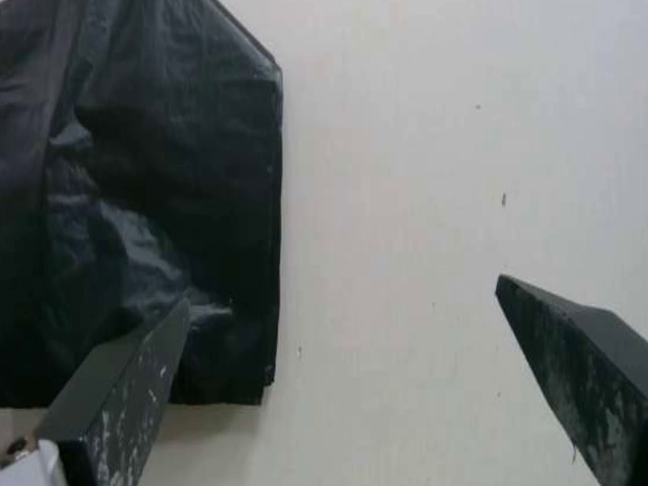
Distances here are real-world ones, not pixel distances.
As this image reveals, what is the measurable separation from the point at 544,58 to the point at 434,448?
0.35m

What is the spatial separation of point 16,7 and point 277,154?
11.37 inches

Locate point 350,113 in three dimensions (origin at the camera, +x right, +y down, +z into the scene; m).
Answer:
(0.029, -0.107, 0.420)

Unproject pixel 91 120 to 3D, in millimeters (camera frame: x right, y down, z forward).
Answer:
(-231, -91, 368)

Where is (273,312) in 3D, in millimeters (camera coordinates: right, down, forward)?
(-53, 54, 387)

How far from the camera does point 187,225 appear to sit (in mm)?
377

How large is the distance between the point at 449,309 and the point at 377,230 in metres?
0.11

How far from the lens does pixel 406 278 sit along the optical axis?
0.43 m

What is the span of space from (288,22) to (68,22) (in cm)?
22.2

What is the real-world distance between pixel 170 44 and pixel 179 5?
0.03 metres

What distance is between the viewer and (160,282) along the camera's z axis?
36.5 cm

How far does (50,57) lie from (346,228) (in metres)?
0.33

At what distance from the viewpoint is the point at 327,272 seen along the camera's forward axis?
0.42 meters

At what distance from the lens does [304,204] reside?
1.380 ft

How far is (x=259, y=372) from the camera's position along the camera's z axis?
0.38 meters

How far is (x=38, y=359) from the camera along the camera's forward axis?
344 mm

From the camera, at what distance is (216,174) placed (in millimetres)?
381

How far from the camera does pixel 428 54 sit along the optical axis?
423mm
